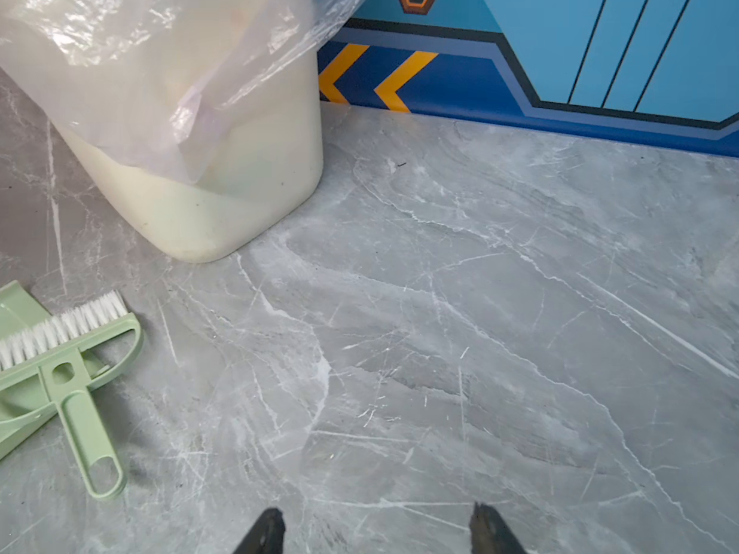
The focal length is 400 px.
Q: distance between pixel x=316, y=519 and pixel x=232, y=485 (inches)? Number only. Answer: 2.2
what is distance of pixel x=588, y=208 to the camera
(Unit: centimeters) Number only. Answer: 39.0
